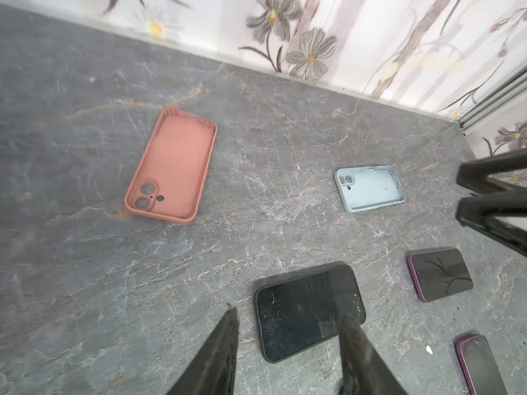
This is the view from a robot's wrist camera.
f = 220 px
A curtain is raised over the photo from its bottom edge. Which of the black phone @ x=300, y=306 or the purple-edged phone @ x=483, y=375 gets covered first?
the purple-edged phone
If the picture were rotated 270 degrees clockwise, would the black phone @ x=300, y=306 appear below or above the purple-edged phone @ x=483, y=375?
below
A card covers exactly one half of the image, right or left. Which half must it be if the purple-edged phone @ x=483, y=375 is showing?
left
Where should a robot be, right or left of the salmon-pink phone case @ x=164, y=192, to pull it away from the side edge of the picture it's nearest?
right
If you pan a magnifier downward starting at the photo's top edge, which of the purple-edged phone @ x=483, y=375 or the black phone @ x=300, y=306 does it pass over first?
the black phone
